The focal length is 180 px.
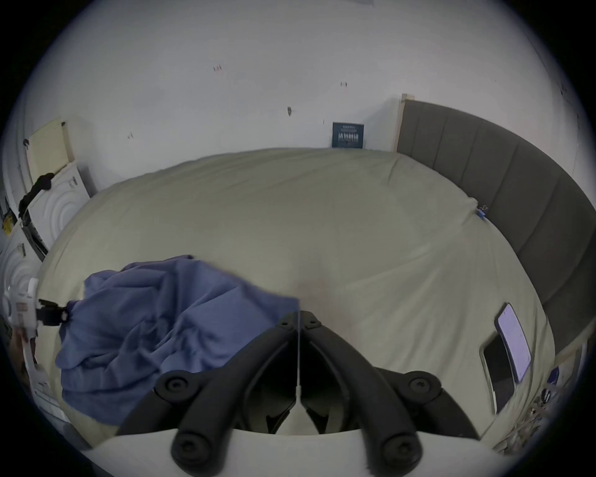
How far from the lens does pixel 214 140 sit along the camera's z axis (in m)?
0.772

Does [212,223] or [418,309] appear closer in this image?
[418,309]

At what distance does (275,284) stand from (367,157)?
2.107 feet

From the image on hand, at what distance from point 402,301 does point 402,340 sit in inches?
2.22

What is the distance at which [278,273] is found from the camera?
25.1 cm

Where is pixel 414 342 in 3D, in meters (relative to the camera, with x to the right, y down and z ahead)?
(0.149, 0.133, 0.169)

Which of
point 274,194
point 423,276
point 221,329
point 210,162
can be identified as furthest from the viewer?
point 210,162

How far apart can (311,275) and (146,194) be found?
2.161 feet

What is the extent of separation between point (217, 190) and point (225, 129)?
53.8cm

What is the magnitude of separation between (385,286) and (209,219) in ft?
1.161

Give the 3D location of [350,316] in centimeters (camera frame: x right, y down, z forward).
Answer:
(6.6, 9.8, 20.3)

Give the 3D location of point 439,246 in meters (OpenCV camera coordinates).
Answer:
(0.274, 0.014, 0.271)

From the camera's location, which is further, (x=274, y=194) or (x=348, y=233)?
(x=274, y=194)

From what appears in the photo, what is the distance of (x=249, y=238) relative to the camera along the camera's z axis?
0.302m

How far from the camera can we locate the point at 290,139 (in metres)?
0.823

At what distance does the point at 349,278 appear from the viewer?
243mm

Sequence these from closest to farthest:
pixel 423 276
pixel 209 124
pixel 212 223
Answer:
1. pixel 423 276
2. pixel 212 223
3. pixel 209 124

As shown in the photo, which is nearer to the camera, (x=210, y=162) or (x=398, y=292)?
(x=398, y=292)

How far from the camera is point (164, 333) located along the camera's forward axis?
0.162m

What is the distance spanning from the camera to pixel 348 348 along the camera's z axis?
6.8 centimetres

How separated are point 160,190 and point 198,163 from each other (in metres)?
0.244

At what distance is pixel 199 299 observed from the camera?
18.9 centimetres

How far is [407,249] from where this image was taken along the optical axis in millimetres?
273
